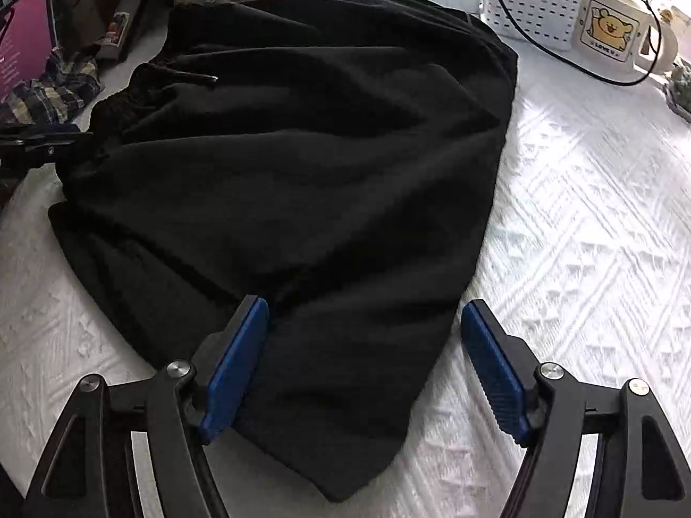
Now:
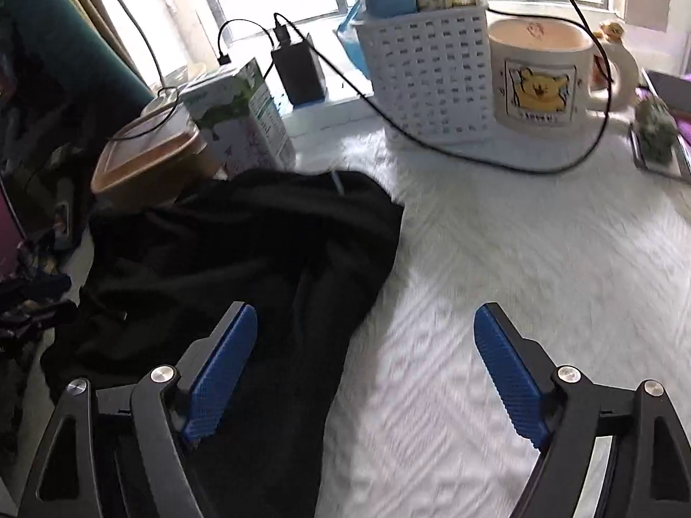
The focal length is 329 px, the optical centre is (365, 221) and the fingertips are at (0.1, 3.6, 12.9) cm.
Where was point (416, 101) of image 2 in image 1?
[524, 0]
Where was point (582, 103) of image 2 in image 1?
[635, 54]
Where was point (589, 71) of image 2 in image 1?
[644, 35]
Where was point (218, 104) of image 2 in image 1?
out of view
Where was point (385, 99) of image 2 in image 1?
out of view
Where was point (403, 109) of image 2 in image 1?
[512, 2]
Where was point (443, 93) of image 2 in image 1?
[545, 2]
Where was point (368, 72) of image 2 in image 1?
out of view
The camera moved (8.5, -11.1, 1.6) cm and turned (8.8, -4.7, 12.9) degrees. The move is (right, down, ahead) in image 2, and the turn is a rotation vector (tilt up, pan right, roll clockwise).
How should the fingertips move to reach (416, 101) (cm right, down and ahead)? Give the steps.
Match in image 1: (524, 0)
Lens distortion: too large to triangulate
Depth ≈ 23.5 cm
Right of the camera ≈ 3.9 cm
Down from the camera ≈ -9.1 cm
From the fingertips = (right, down, depth) − fingertips = (3.9, -9.1, 23.5) − (0.1, 3.6, 12.9) = (3.8, -12.7, 10.6) cm
Would closing now pinch that exact spot? no
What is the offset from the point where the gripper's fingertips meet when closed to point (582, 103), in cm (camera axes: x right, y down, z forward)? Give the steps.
Match in image 1: (635, 54)
Lens distortion: too large to triangulate
Depth ≈ 21.3 cm
Right of the camera ≈ 17.8 cm
Down from the camera ≈ -9.6 cm
From the fingertips = (right, down, depth) − fingertips = (17.8, -9.6, 21.3) − (0.1, 3.6, 12.9) = (17.7, -13.2, 8.4) cm
Would closing now pinch that exact spot? no
